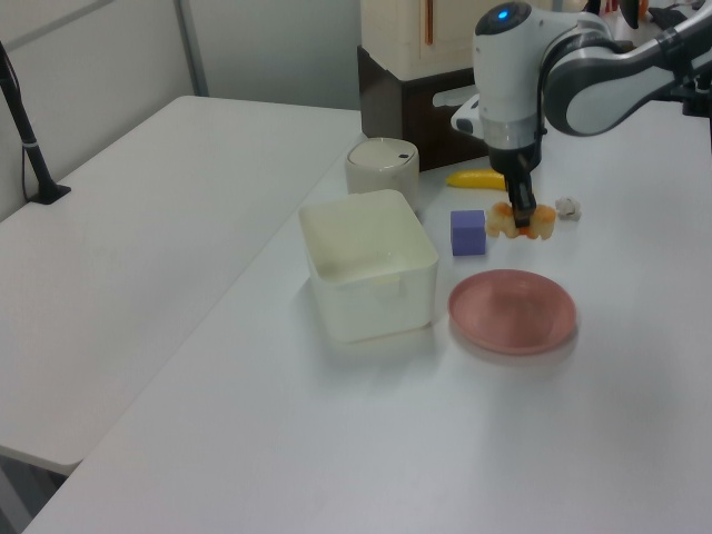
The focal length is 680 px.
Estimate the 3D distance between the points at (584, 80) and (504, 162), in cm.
21.0
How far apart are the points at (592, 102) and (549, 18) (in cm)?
13.6
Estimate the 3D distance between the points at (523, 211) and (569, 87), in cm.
25.2
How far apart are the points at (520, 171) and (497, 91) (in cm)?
14.3
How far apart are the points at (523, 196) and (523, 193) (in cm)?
0.5
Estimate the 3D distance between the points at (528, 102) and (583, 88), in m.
0.122
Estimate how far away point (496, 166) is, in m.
0.985
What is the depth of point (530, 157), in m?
0.961
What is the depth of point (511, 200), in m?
1.036
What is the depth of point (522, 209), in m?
0.992
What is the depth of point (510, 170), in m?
0.976
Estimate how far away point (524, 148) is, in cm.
95.4
